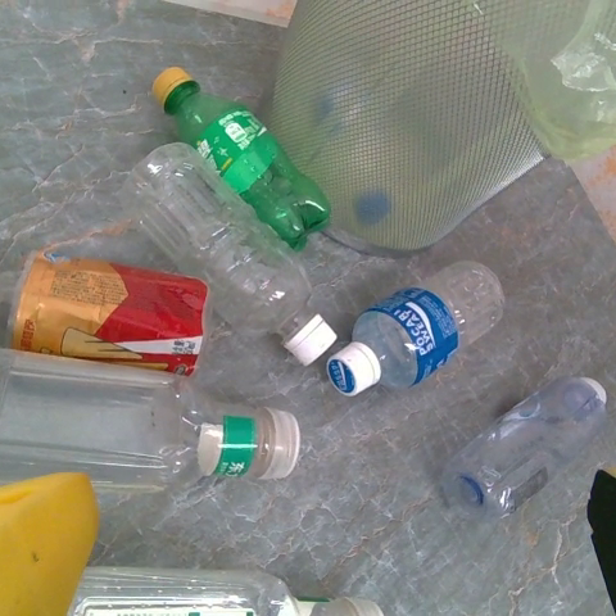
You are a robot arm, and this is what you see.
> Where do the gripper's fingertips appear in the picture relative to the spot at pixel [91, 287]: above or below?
Below
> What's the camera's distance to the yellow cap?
Roughly 36.5 centimeters
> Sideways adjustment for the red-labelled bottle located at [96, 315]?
Left by 12.2 centimeters
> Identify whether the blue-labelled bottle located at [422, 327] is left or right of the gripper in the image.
Right
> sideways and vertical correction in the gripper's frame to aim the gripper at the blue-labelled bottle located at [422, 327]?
Right by 5.6 centimeters, then down by 8.7 centimeters
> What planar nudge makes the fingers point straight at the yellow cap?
Left by 12.4 centimeters, then up by 6.0 centimeters
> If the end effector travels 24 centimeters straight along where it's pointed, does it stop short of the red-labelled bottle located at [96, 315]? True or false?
False
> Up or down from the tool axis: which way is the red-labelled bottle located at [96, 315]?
Down
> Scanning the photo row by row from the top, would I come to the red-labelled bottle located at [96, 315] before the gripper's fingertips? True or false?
True
